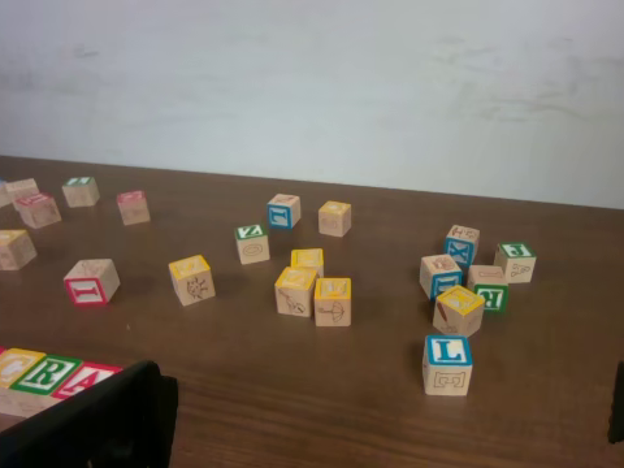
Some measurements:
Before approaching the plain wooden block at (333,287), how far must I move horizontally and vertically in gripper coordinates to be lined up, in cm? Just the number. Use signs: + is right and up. (-3.5, -12.4)
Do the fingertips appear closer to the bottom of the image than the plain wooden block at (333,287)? yes
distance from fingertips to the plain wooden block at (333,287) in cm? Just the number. 27.3
